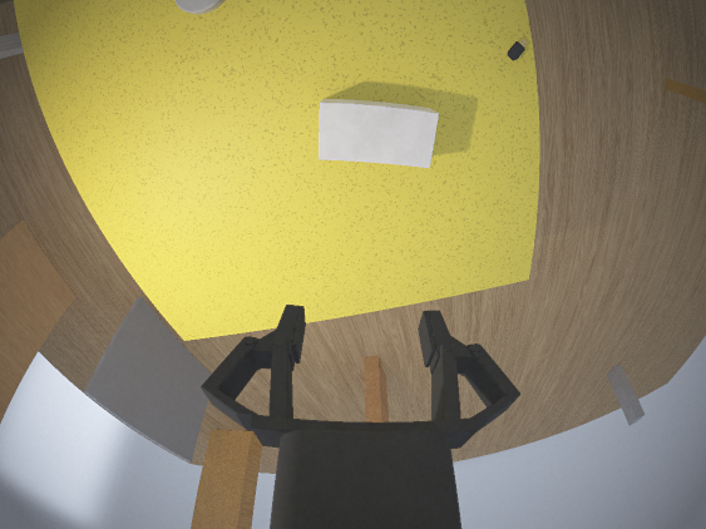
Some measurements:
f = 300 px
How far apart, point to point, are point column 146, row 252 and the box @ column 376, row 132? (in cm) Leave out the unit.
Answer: 54.0
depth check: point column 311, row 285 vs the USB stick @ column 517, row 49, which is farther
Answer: point column 311, row 285
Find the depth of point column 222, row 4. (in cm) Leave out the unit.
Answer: 28.6
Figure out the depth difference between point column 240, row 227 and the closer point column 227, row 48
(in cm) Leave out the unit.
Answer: 18.8
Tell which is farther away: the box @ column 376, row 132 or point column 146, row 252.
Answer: point column 146, row 252
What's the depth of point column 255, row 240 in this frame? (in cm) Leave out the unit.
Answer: 53.6
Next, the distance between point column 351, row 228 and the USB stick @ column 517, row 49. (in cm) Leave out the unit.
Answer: 41.1
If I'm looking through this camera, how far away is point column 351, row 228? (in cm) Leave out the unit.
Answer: 52.2
